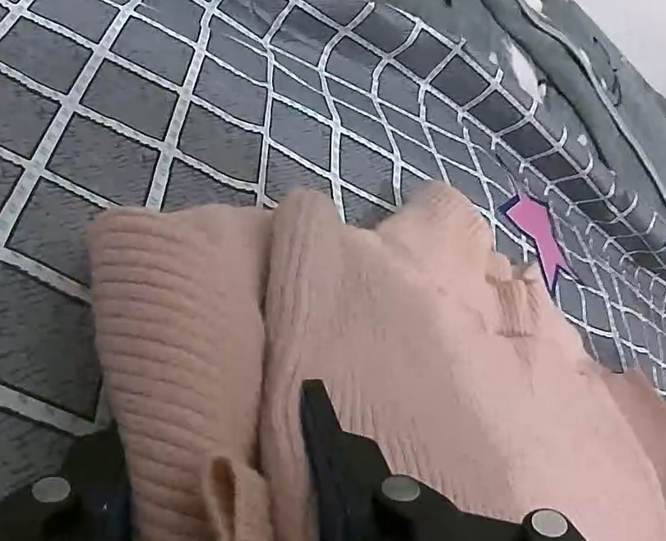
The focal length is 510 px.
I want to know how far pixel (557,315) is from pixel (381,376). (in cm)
18.9 centimeters
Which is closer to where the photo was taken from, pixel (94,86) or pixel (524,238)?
Pixel (94,86)
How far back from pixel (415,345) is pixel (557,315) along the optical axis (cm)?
12.5 centimeters
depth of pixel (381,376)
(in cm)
14.4 centimeters
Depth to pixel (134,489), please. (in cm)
7.9 centimeters
